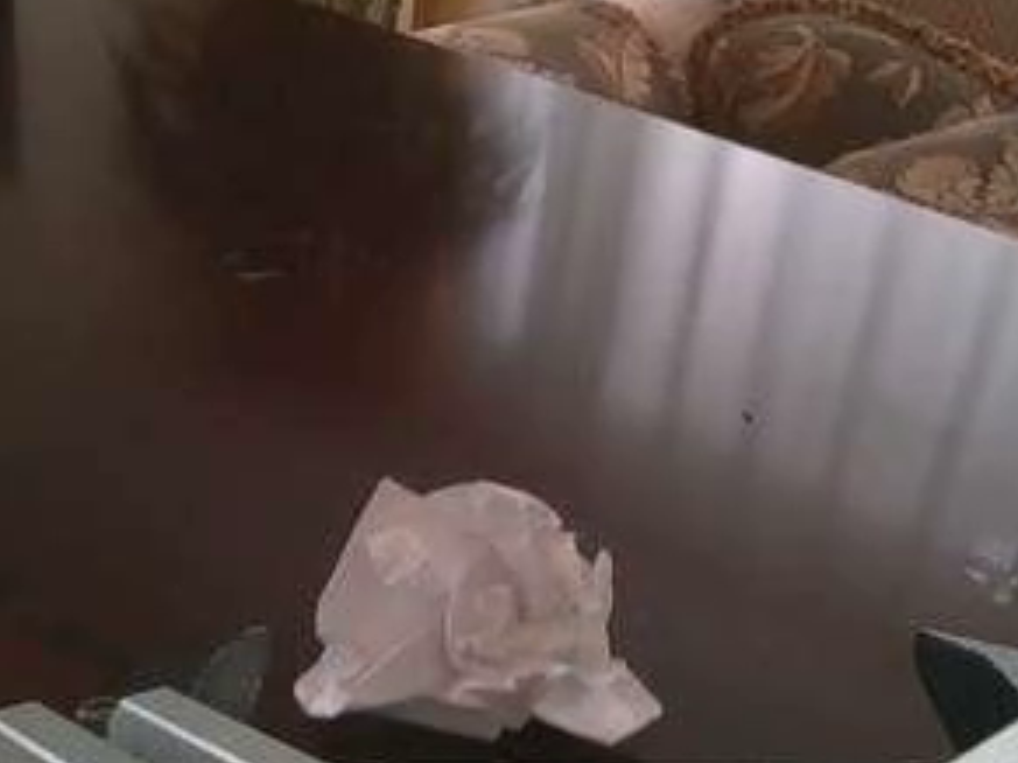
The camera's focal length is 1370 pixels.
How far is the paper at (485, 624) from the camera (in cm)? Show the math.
Physical size ≈ 4.4 cm
Opposite edges: (473, 737), (502, 483)
Size in pixels = √((502 - 473)² + (737 - 483)²) = 256 px
Depth = focal length · physical size / size in pixels = 1370 · 4.4 / 256 = 23.5 cm
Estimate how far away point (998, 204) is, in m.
1.312
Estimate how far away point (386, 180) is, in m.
0.470
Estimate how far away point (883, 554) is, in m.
0.301
